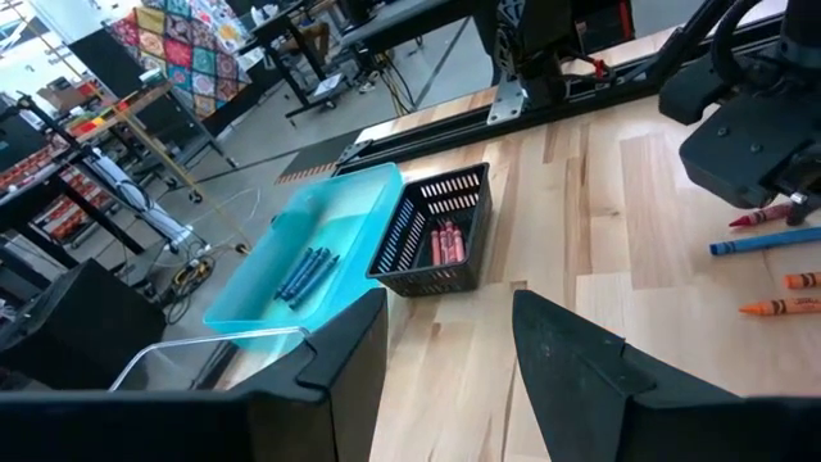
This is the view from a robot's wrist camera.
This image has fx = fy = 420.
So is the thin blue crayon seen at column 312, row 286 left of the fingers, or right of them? left
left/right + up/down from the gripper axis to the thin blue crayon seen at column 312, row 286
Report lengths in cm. left by 14.2 / down by 18.9
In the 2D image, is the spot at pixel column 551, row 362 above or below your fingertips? below
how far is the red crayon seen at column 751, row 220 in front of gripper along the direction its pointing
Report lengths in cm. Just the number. 21.0
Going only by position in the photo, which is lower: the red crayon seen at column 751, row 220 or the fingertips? the fingertips
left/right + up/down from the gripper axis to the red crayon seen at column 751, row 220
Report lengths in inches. right by 9.9 / down by 1.7
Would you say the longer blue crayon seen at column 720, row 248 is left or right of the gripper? right
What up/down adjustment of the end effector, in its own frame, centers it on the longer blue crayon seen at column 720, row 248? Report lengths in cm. down by 6.1
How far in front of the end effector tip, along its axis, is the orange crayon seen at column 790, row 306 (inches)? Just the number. 5.4
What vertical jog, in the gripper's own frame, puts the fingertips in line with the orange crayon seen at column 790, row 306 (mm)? down by 78
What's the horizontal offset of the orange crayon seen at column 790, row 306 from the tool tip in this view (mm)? right by 232
